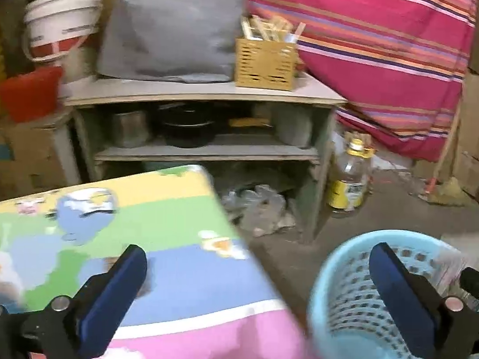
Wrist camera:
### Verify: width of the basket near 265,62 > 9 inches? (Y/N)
N.

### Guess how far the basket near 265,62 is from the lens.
0.682 meters.

